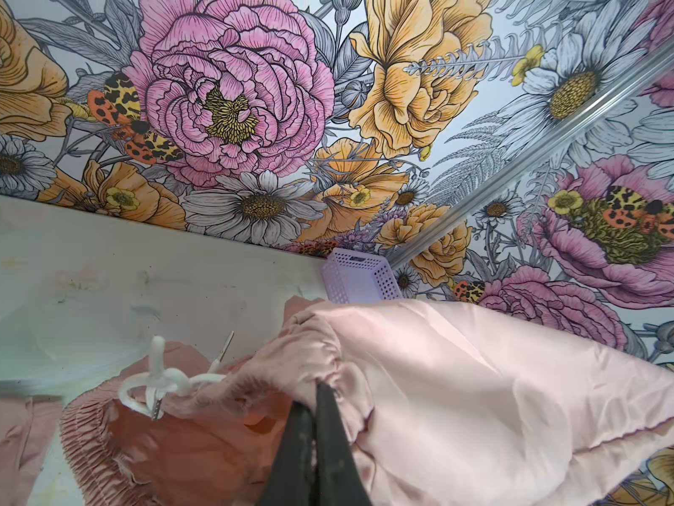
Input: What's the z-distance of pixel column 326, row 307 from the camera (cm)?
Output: 11.8 cm
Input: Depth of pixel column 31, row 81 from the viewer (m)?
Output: 0.357 m
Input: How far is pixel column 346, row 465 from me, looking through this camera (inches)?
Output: 2.6 in
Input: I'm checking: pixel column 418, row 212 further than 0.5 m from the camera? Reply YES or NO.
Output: YES
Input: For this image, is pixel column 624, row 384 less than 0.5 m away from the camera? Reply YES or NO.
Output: YES
